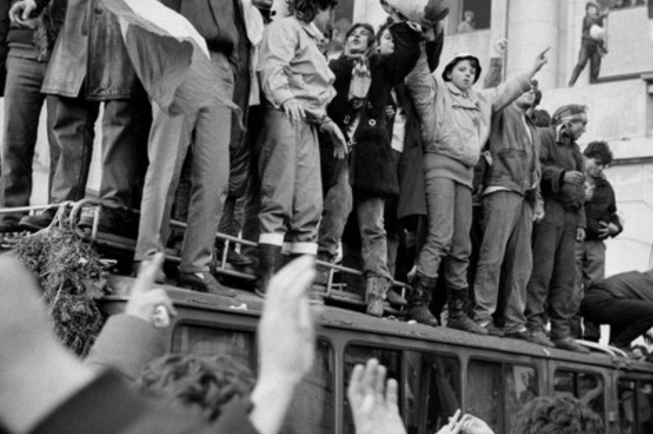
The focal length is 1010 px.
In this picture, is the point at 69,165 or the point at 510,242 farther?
the point at 510,242

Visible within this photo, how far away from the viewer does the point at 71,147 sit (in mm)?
5923

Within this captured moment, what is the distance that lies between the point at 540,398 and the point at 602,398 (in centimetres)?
521

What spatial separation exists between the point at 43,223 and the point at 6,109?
111 cm

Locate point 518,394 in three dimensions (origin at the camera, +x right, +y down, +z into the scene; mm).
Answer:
(1360, 1255, 7207)

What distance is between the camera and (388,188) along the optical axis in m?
7.09

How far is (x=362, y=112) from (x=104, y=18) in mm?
2052

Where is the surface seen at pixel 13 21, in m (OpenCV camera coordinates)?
(-1.86, -1.16, 6.08)

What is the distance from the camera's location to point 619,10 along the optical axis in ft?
72.6

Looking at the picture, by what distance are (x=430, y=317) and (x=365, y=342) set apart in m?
1.61

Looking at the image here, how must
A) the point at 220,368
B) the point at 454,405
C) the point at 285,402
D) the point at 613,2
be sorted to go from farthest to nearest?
the point at 613,2, the point at 454,405, the point at 220,368, the point at 285,402

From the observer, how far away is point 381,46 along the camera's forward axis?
7235 mm

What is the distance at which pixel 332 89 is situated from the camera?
6.58 metres

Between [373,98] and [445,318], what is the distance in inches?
74.7

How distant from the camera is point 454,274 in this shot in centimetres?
769

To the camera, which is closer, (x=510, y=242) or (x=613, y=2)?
(x=510, y=242)

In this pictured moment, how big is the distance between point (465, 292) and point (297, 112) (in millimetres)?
2301

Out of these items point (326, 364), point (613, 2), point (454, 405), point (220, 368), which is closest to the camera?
point (220, 368)

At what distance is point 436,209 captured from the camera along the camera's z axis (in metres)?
7.50

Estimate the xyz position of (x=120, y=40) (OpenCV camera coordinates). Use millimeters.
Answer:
(-1157, -992, 5732)

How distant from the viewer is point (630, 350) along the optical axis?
9.69 meters

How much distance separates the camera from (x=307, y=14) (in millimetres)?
6583

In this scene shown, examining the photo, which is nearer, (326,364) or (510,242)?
(326,364)
